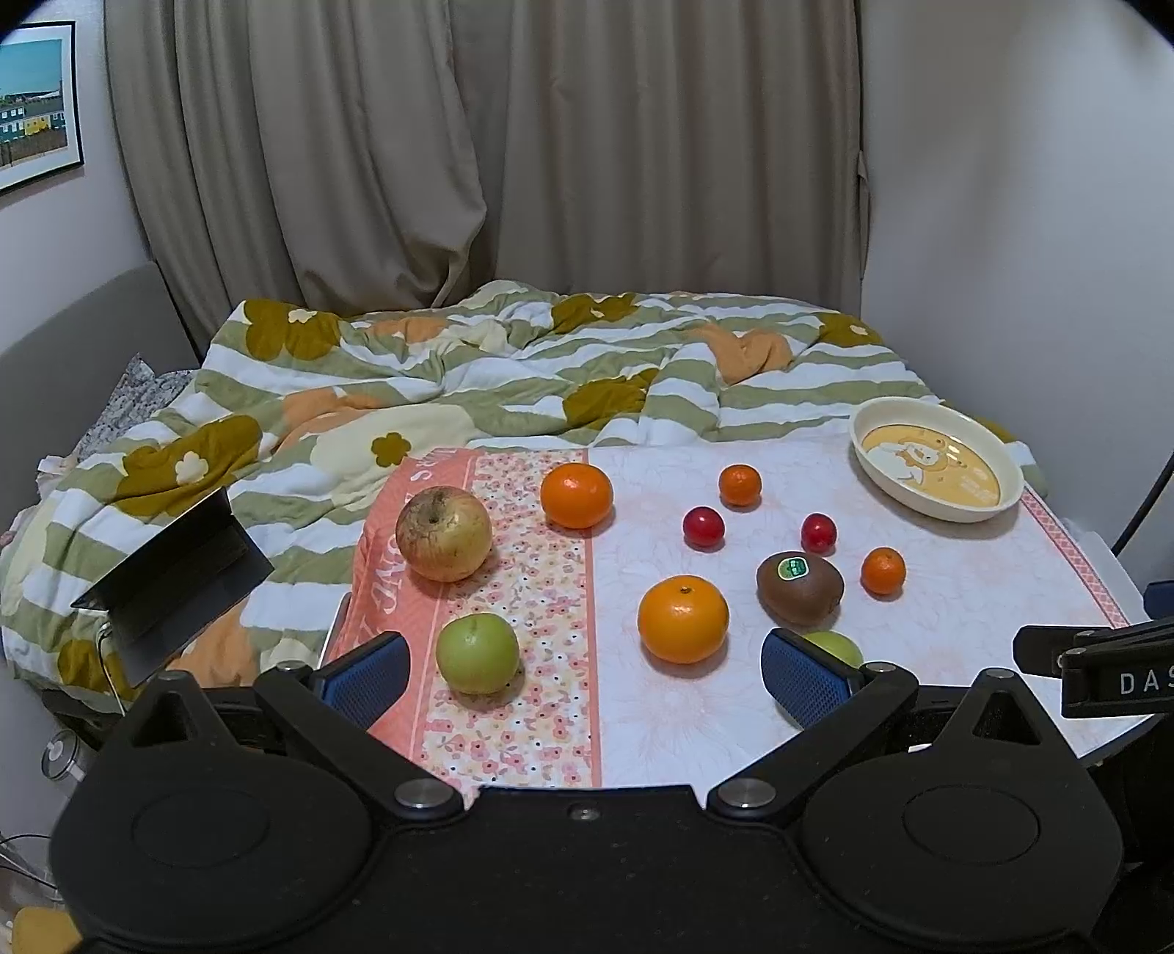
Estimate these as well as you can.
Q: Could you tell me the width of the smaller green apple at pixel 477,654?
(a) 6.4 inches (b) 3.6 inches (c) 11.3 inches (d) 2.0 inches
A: (d) 2.0 inches
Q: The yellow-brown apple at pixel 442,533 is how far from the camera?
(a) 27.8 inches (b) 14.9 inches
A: (b) 14.9 inches
